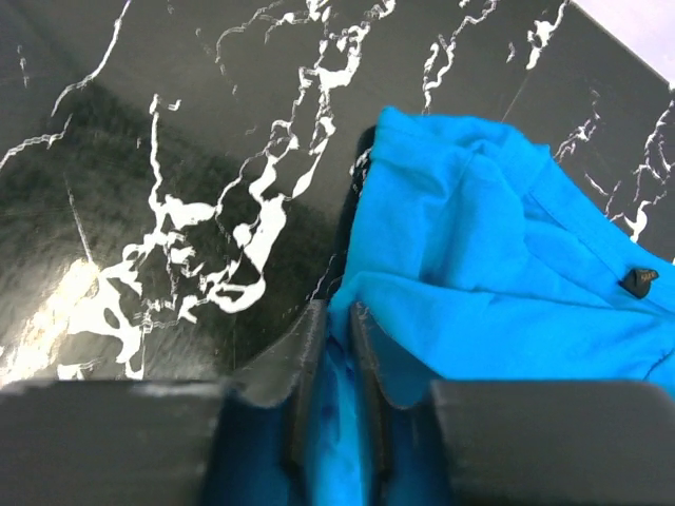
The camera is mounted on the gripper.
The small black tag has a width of 0.5 inches.
